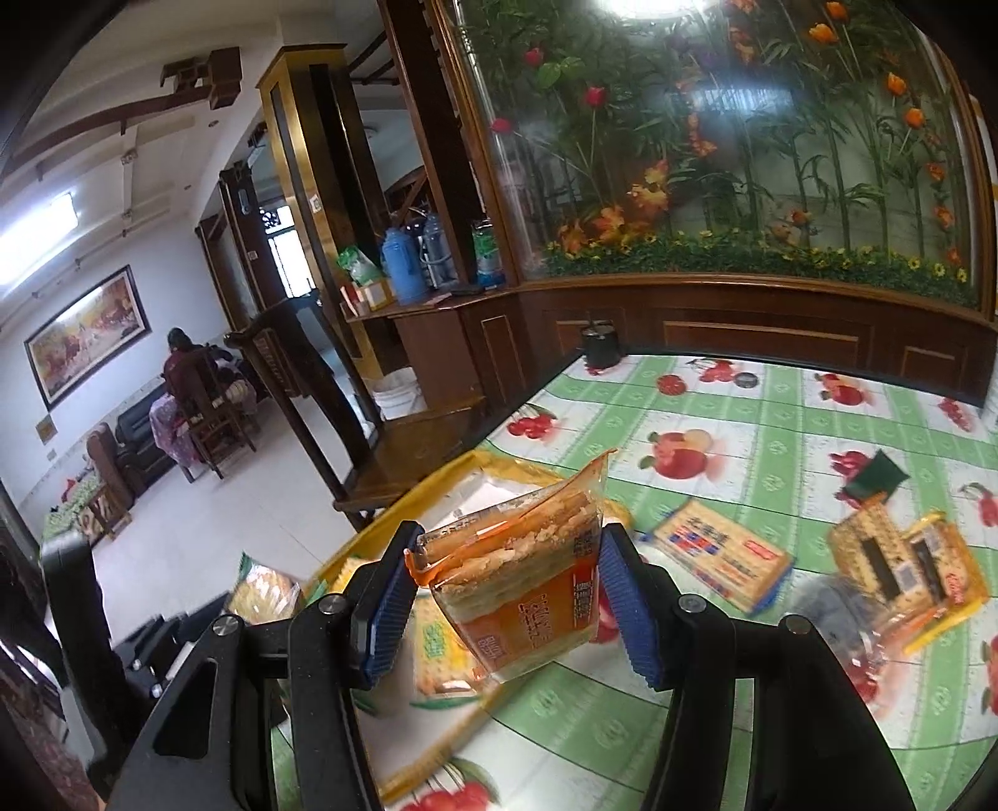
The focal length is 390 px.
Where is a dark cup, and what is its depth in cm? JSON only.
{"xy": [599, 347], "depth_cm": 58.0}
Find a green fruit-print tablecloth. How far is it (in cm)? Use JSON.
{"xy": [779, 450], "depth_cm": 33.7}
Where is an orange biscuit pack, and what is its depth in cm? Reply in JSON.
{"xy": [530, 599], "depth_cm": 11.9}
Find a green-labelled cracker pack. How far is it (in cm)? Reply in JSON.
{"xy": [436, 649], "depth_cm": 24.1}
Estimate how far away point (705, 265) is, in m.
1.026
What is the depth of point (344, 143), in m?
1.595
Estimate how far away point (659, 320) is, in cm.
117.9
